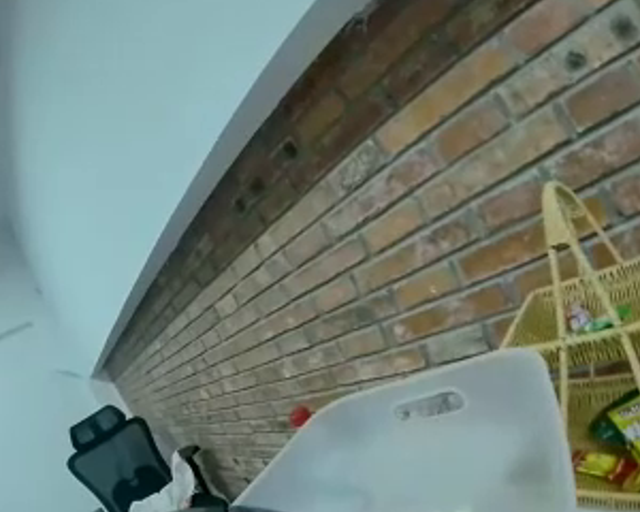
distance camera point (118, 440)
Roughly 48.0 inches.
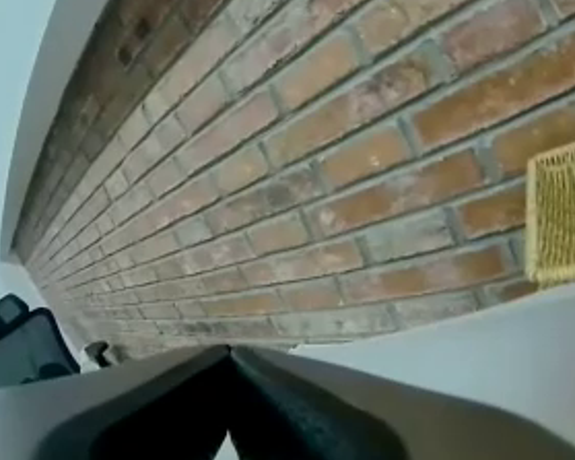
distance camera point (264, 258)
Roughly 19.8 inches.
